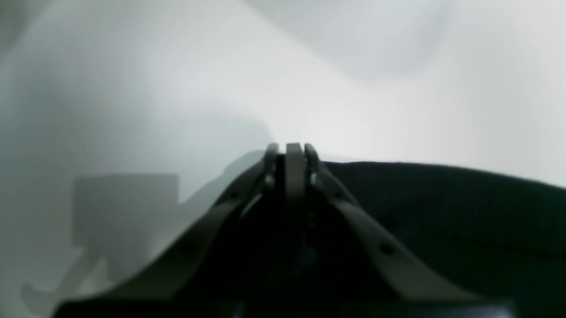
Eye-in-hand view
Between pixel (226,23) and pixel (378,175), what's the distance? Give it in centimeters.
About 12.8 centimeters
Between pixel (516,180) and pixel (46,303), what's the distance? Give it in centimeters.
About 28.4 centimeters
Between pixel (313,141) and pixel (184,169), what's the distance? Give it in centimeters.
About 7.7 centimeters
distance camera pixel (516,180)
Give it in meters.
About 0.146 meters
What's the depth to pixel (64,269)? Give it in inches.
About 5.2 inches
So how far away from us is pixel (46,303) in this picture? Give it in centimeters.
About 13.0 centimeters
